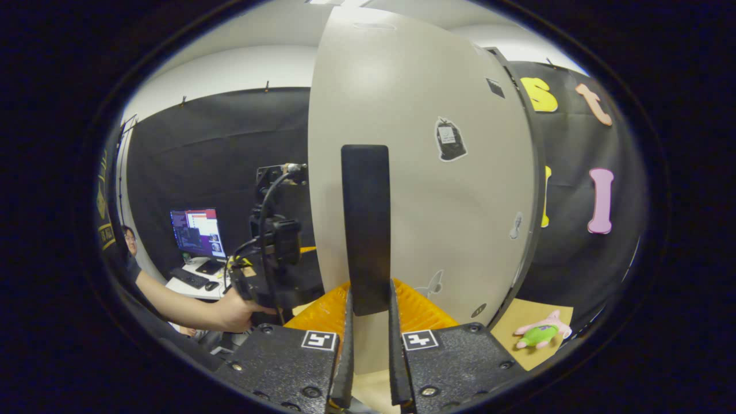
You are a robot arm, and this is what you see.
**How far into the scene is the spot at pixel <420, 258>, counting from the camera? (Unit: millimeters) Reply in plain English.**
The spot at pixel <420, 258> lies at roughly 161 millimeters from the camera.

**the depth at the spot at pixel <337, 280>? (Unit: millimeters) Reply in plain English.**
From the viewpoint of this photo, the spot at pixel <337, 280> is 132 millimeters away.

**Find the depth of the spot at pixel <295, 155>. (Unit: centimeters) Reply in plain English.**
The estimated depth of the spot at pixel <295, 155> from the camera is 115.8 centimeters.

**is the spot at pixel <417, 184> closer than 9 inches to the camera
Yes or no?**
yes

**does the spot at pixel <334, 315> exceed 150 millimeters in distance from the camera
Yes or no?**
no

